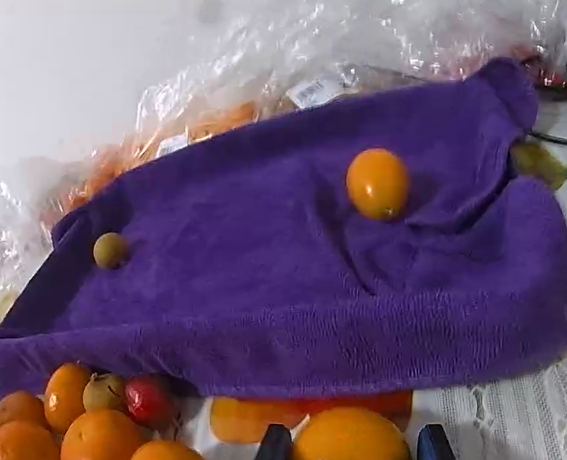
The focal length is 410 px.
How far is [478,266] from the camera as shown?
0.492ft

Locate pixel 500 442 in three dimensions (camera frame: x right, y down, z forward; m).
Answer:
(0.064, 0.062, 0.099)

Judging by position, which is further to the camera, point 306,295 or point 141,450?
point 306,295

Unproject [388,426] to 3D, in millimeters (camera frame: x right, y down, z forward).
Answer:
(27, 52, 98)

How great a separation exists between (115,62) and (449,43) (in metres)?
0.40

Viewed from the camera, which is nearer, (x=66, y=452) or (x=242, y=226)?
(x=66, y=452)

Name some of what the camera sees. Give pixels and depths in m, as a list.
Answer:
- small red fruit [149, 399]: 0.153 m

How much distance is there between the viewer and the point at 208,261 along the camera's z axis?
242 mm

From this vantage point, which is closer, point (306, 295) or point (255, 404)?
point (255, 404)

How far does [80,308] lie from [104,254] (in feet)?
0.14

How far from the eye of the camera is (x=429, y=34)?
302 millimetres

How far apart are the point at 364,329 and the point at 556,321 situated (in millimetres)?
61

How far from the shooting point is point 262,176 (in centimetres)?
31.1

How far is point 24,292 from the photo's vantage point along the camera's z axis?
27.5cm

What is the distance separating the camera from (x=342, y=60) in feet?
1.09

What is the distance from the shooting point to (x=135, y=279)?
26.8 cm

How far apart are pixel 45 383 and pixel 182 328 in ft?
0.46

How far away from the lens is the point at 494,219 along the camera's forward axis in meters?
0.15
